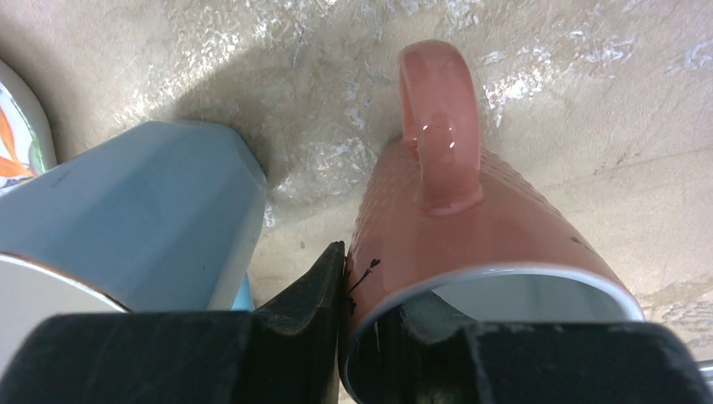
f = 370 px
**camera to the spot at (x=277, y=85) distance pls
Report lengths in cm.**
16.6

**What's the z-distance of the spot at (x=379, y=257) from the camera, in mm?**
98

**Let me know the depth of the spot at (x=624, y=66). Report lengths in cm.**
15.0

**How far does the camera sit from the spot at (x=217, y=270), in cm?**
11.7

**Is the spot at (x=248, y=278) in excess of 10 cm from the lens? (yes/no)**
Yes

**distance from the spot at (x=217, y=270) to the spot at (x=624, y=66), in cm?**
17.7

